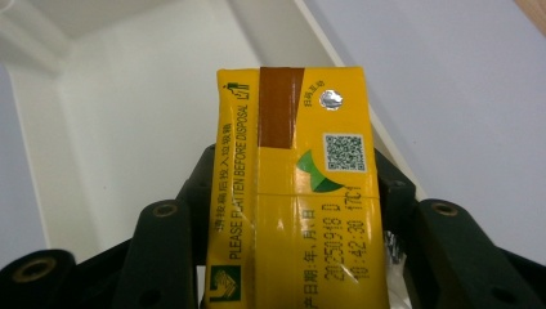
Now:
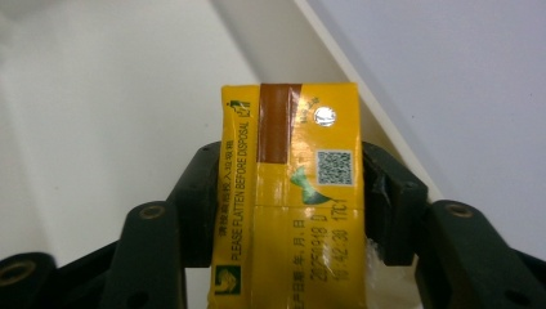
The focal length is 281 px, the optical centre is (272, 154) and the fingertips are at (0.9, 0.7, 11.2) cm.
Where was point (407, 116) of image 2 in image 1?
[408, 138]
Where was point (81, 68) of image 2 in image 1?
[127, 84]
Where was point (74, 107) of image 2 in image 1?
[119, 117]
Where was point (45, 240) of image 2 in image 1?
[95, 235]
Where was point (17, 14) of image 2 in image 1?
[75, 35]
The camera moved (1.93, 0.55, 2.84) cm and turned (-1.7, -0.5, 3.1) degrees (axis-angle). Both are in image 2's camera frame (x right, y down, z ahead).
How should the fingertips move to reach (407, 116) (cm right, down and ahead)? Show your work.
In image 1: (408, 138)
Lens distortion: small
Corrected for the turn = (408, 138) rotated by (1.7, 0.5, -3.1) degrees = (410, 122)
Disparity in y = 122 - 116 = 6 px, too small to triangulate
Depth by eye: about 19.0 cm
Right of the camera = (x - centre x) * depth / focal length = (407 - 272) * 19.0 / 281 = 9.1 cm
Down from the camera = (y - centre y) * depth / focal length = (116 - 154) * 19.0 / 281 = -2.6 cm
Offset = (right, down, depth) - fingertips = (9.1, -2.6, 19.0) - (0.9, 0.7, 11.2) = (8.2, -3.3, 7.8) cm
Would the fingertips close on that exact spot? no
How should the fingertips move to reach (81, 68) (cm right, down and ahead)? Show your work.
In image 1: (127, 84)
Lens distortion: small
Corrected for the turn = (127, 84) rotated by (1.7, 0.5, -3.1) degrees = (125, 83)
Disparity in x = 125 - 81 = 44 px
Pixels from centre = 125 - 272 = -147 px
Depth = (focal length * move right - pixels from centre * move ahead) / disparity = (281 * 1.93 - (-147) * 2.84) / 44 = (542.33 - (-417.48)) / 44 = 959.81 / 44 = 21.8 cm
Right of the camera: about -15.0 cm
Down from the camera: about -6.7 cm
Offset = (right, down, depth) - fingertips = (-15.0, -6.7, 21.8) - (0.9, 0.7, 11.2) = (-15.9, -7.4, 10.6) cm
Would the fingertips close on that exact spot? no
